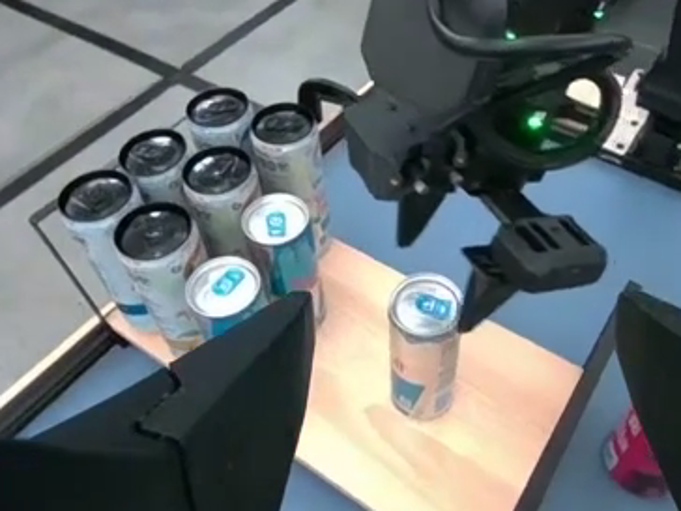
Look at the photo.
### Should the gripper go up or down in the onboard camera view so it's aimed squarely at the can?
Down.

### Forward distance along the tool axis, fingertips to the can? No need to be exact. Don't use digits.
Twenty-seven centimetres.

